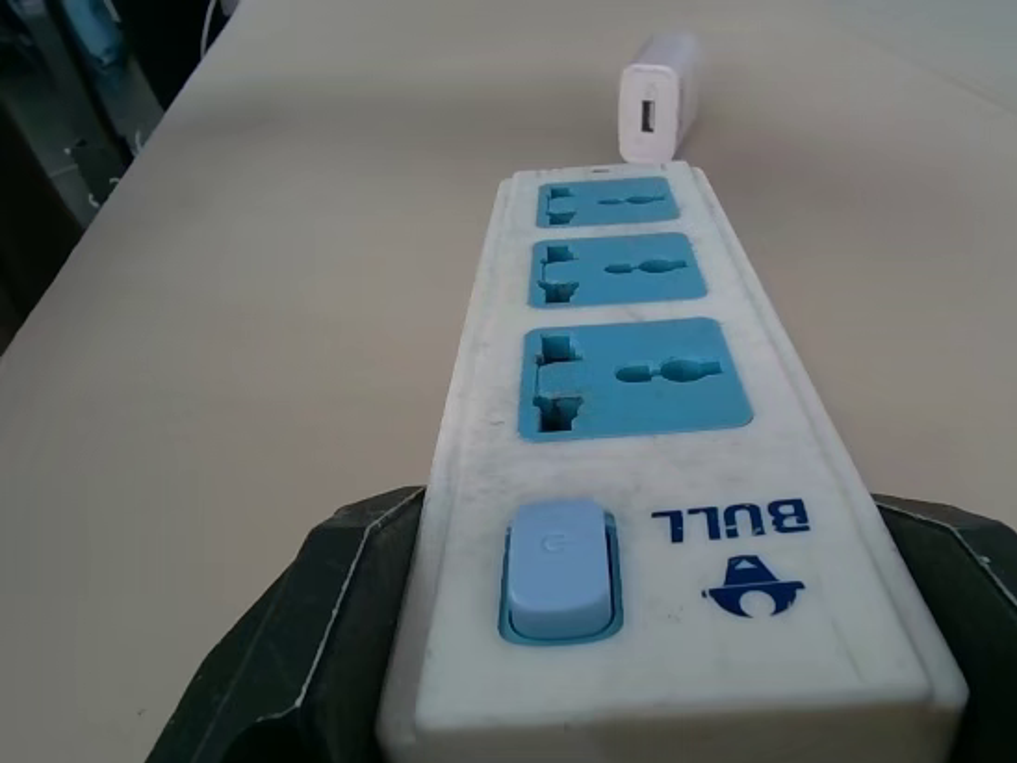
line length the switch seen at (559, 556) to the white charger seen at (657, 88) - 0.244 m.
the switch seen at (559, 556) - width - 0.010 m.
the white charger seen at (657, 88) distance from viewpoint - 0.269 m.
